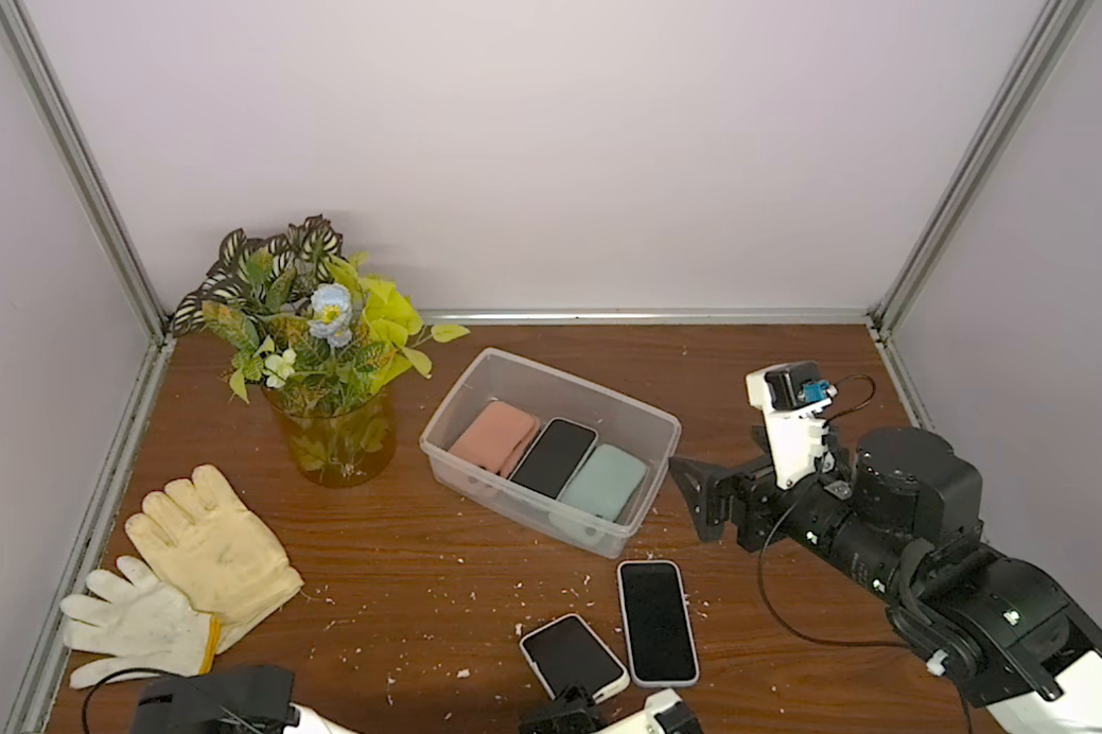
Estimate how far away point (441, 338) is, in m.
0.90
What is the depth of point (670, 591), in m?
0.94
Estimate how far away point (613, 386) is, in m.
1.01
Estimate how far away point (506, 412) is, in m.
1.10
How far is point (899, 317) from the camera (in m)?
1.23
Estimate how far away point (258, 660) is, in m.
0.90
